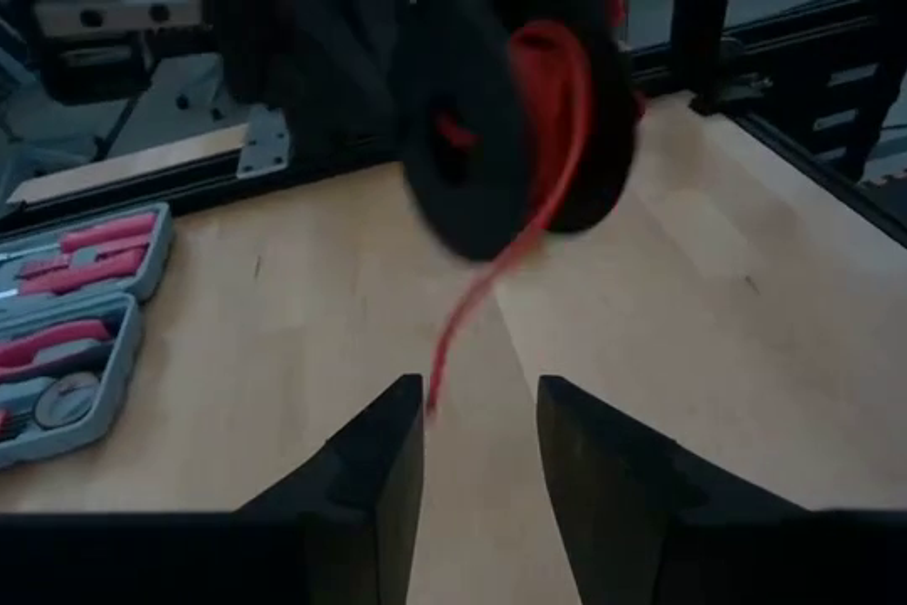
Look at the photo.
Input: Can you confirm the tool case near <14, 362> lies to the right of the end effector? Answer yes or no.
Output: No
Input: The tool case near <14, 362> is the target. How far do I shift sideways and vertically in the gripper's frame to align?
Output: 30.9 cm to the left / 11.2 cm down
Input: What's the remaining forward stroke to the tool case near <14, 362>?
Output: Approximately 24.9 cm
